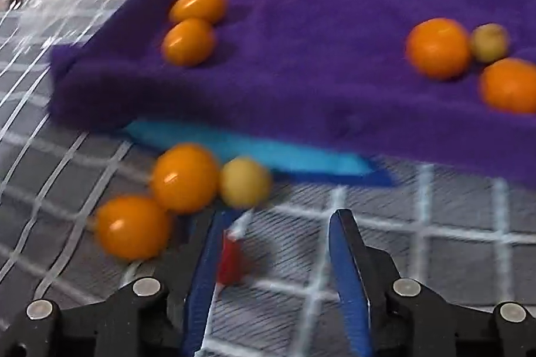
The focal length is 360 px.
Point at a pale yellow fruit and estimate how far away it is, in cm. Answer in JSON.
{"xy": [246, 183], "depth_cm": 16.5}
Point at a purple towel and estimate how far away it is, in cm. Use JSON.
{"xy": [328, 45], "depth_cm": 24.2}
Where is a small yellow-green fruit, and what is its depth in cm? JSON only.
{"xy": [489, 42], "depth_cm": 20.1}
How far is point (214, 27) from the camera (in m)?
0.271
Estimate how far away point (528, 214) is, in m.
0.147
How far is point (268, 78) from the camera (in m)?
0.178
